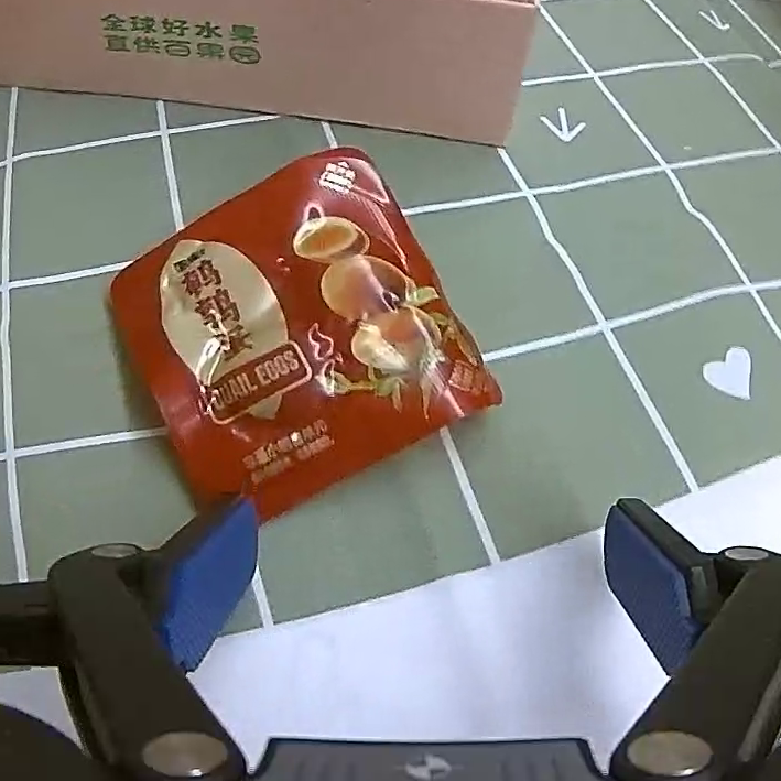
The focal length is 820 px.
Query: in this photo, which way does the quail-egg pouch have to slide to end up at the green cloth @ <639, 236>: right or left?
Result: Right.
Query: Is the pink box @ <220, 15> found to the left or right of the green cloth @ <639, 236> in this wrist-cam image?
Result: Left.
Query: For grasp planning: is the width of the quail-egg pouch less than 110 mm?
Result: Yes.
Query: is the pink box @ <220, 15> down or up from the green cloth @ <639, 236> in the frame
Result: Up.
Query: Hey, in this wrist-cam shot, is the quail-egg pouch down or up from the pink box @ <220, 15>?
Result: Down.
